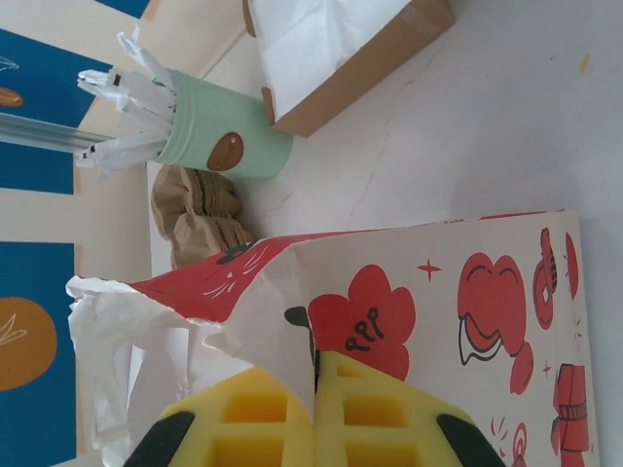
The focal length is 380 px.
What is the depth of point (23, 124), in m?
0.768
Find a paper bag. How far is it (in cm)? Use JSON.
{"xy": [468, 310], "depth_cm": 15.1}
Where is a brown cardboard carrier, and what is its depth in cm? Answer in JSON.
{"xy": [422, 19], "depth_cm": 32.7}
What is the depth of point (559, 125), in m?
0.275
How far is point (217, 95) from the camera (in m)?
0.425
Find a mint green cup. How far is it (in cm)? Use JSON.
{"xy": [215, 116], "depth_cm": 41.7}
